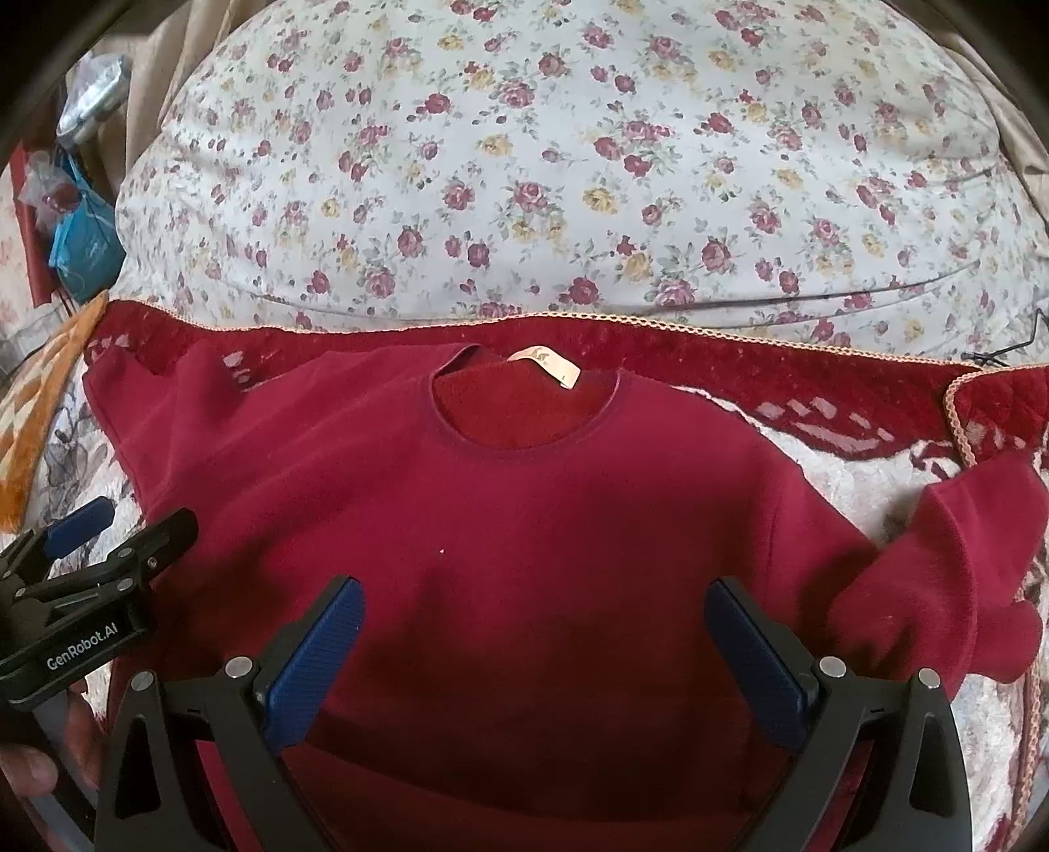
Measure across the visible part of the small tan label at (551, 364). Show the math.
True span: about 3.8 cm
Endpoints: (521, 350), (577, 377)
Apparent span = sqrt((577 - 521)^2 + (377 - 350)^2) = 62 px
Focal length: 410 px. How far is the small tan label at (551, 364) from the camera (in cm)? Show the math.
Depth = focal length * true span / apparent span = 410 * 3.8 / 62 = 25.1 cm
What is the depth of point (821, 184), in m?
0.222
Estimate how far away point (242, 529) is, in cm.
15.3
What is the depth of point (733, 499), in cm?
15.8
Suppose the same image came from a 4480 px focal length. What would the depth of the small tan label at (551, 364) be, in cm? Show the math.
Depth = focal length * true span / apparent span = 4480 * 3.8 / 62 = 274.6 cm
